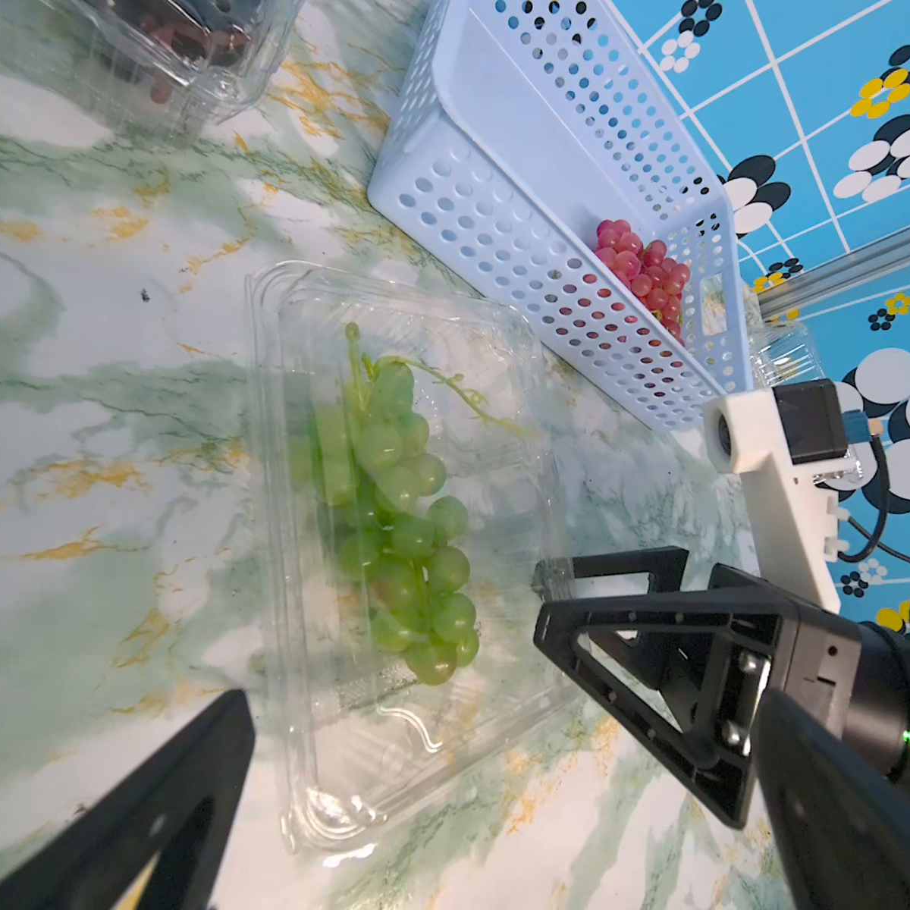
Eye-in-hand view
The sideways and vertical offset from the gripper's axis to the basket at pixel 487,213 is 0.2 centimeters to the left and 6.1 centimeters up.
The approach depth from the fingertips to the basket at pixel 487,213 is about 23.0 centimeters.
